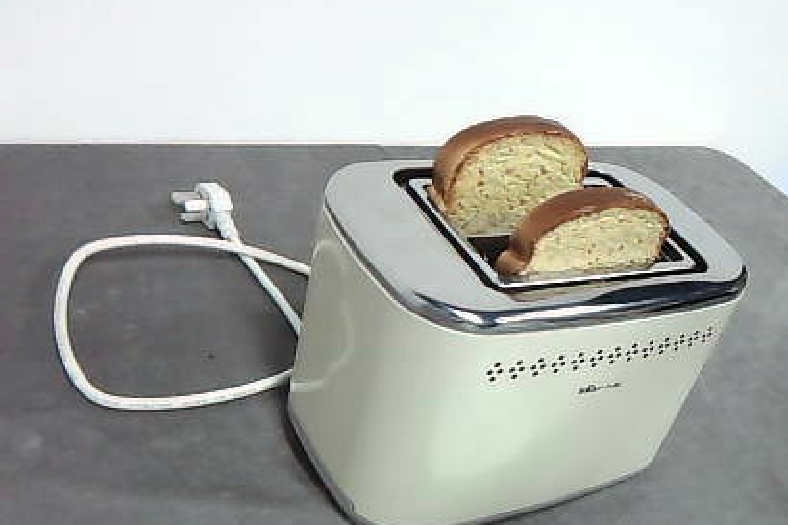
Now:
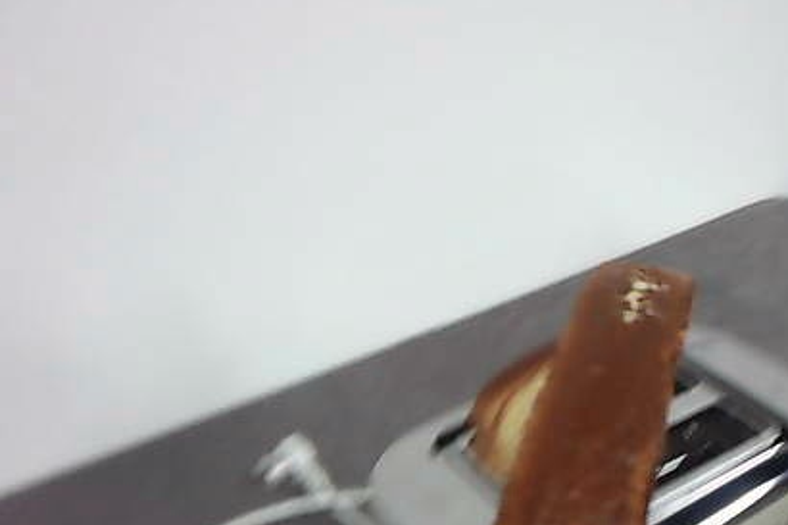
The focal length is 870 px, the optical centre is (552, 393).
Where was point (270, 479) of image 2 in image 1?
[184, 211]
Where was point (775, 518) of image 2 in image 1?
[669, 329]
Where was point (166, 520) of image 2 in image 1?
[66, 218]
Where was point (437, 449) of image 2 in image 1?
[394, 180]
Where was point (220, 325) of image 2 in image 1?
[167, 55]
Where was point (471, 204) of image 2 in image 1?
[443, 35]
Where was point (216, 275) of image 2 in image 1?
[179, 2]
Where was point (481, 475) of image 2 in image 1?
[434, 209]
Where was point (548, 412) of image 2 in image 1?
moved
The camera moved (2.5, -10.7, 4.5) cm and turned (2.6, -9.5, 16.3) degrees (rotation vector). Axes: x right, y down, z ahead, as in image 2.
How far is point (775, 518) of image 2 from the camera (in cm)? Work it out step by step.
In image 1: (669, 329)
Lens distortion: small
Corrected for the turn = (669, 329) rotated by (-2.6, 9.5, -16.3) degrees = (800, 315)
Disparity in y = 315 - 518 = -203 px
Pixels from centre = 315 - 393 = -78 px
Depth = (focal length * move down - pixels from centre * move ahead) / disparity = (870 * (-10.7) - (-78) * 4.5) / (-203) = (-9309 - (-351)) / (-203) = -8958 / (-203) = 44.1 cm
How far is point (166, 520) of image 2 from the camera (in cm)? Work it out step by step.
In image 1: (66, 218)
Lens distortion: small
Corrected for the turn = (66, 218) rotated by (-2.6, 9.5, -16.3) degrees = (220, 382)
Disparity in y = 382 - 520 = -138 px
Pixels from centre = 382 - 393 = -11 px
Depth = (focal length * move down - pixels from centre * move ahead) / disparity = (870 * (-10.7) - (-11) * 4.5) / (-138) = (-9309 - (-49.5)) / (-138) = -9259.5 / (-138) = 67.1 cm
